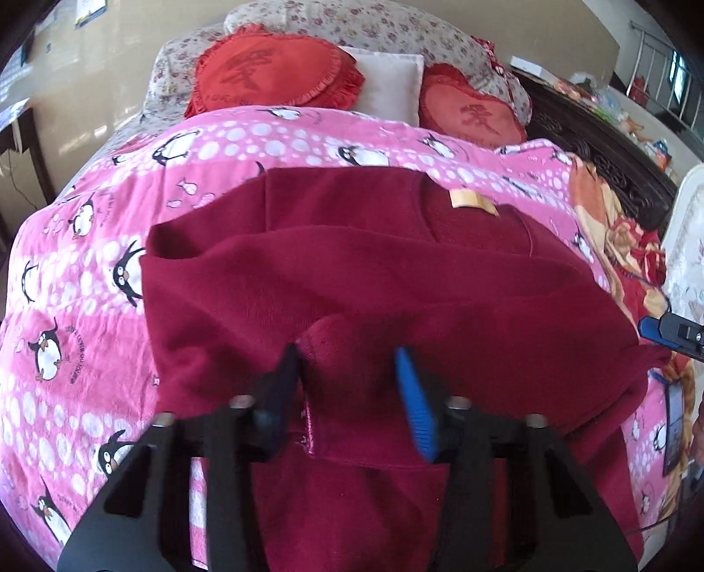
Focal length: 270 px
Input: Can you estimate how far the surface at (x=118, y=225) is from the surface at (x=430, y=348) (cm)?
Output: 24.5 cm
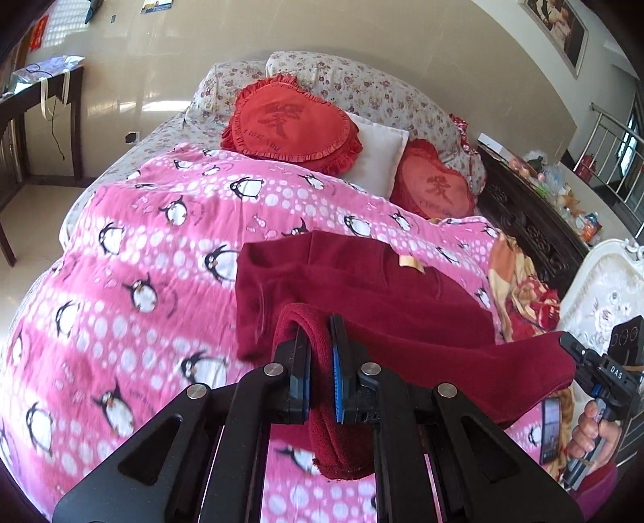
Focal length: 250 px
Input: Can you estimate how far the surface at (x=168, y=206) is from the surface at (x=395, y=235) (cm)?
Output: 37.2 cm
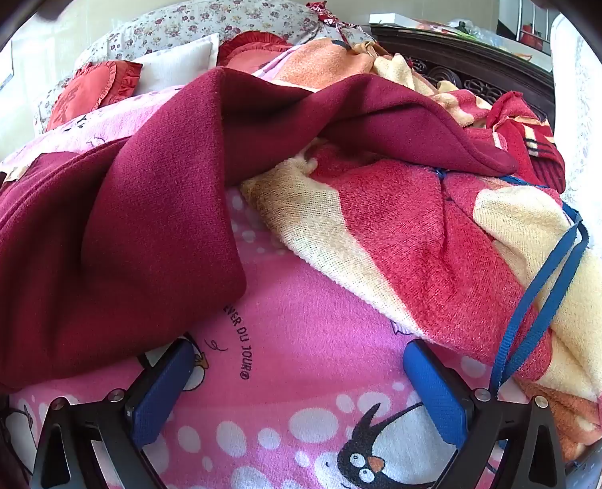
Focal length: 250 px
Input: Can you estimate how far the surface at (x=161, y=103) is from the surface at (x=363, y=369) (cm)?
Output: 22.1 cm
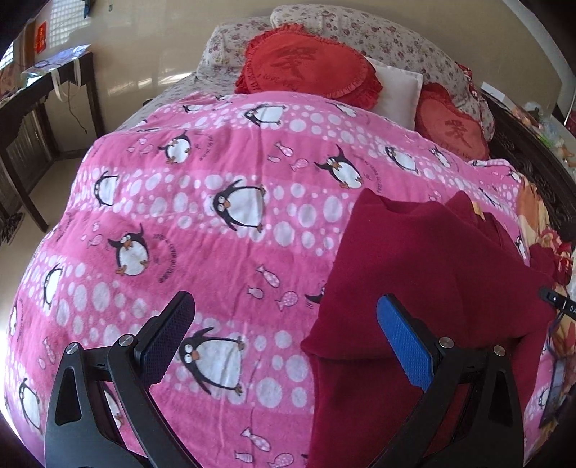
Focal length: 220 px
Input: Can you estimate how far the surface at (x=432, y=83) is from the surface at (x=396, y=114) (cm)?
Output: 31.8 cm
